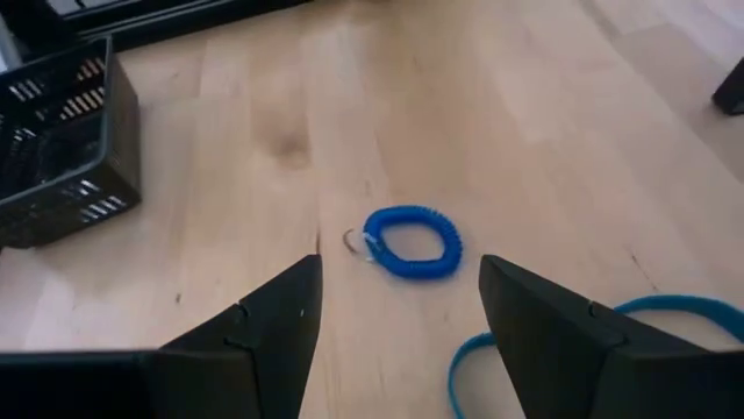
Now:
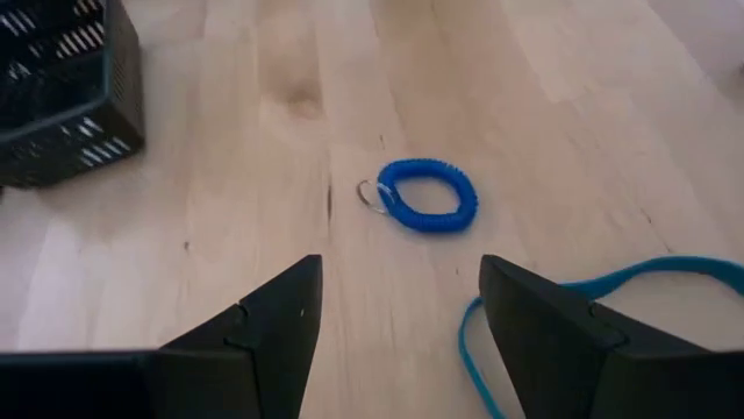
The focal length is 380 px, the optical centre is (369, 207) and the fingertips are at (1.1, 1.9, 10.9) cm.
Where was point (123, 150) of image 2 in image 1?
[119, 206]
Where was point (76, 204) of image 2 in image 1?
[72, 260]
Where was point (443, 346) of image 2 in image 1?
[432, 394]
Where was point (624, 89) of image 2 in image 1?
[598, 131]
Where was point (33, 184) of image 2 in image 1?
[31, 243]
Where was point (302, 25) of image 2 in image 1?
[293, 80]
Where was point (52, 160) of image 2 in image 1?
[51, 219]
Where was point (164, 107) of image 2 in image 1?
[160, 163]
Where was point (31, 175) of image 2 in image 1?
[30, 234]
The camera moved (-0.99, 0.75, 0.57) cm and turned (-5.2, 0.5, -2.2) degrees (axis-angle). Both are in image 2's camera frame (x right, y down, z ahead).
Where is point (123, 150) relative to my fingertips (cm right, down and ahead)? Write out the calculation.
In image 1: (119, 206)
Lens distortion: small
Without the rotation = (119, 206) rotated by (5.2, -0.5, 2.2) degrees = (114, 162)
Shift in y = 162 − 150 = 12 px
Pixels from centre = 162 − 207 = -45 px
Depth = (focal length × move down − pixels from centre × move ahead) / shift = (380 × 0.75 − (-45) × 0.57) / 12 = (285 − (-25.65)) / 12 = 310.65 / 12 = 25.9 cm
Right of the camera = (x − centre x) × depth / focal length = (123 − 369) × 25.9 / 380 = -16.8 cm
Down from the camera = (y − centre y) × depth / focal length = (150 − 207) × 25.9 / 380 = -3.9 cm
Offset = (right, down, depth) − fingertips = (-16.8, -3.9, 25.9) − (1.1, 1.9, 10.9) = (-17.9, -5.8, 15.0) cm
If I closed now, would that point be between the fingertips? no
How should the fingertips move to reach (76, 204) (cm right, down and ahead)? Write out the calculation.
In image 1: (72, 260)
Lens distortion: small, but there's too little parallax to triangulate reliably
Estimated depth ≈ 24.8 cm
Right of the camera ≈ -19.4 cm
Down from the camera ≈ -0.2 cm
Offset = (right, down, depth) − fingertips = (-19.4, -0.2, 24.8) − (1.1, 1.9, 10.9) = (-20.5, -2.1, 13.9) cm
If I closed now, would that point be between the fingertips? no
